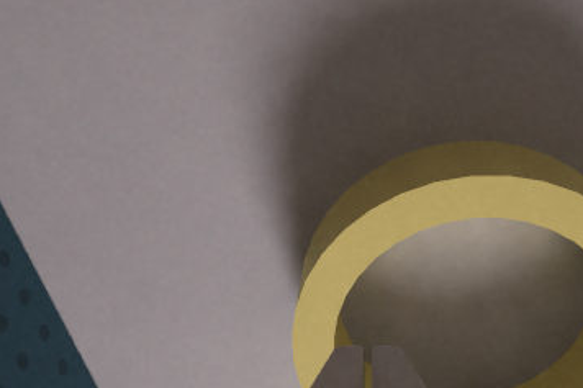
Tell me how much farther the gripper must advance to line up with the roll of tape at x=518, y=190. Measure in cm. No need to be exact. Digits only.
7
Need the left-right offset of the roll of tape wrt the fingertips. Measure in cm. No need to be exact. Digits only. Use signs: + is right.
+4
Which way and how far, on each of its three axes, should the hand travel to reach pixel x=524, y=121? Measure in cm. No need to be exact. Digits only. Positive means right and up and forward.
+4, +1, +9
